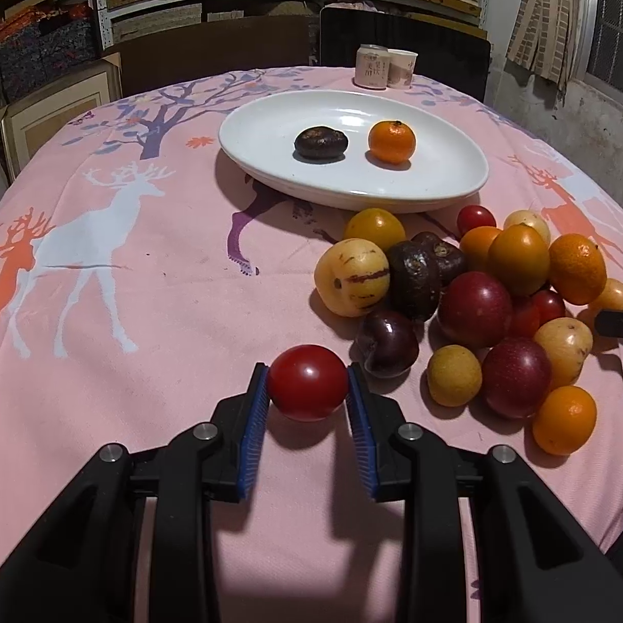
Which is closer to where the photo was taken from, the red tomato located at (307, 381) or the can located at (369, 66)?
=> The red tomato is closer.
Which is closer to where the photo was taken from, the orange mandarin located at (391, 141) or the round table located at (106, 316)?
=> The round table is closer.
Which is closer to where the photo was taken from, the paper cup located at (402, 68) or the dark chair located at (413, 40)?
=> The paper cup is closer.
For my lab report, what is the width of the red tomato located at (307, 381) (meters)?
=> Something like 0.03 m.
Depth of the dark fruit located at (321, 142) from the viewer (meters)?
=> Maybe 0.25 m.
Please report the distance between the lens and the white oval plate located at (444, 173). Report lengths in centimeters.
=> Maybe 27 cm.
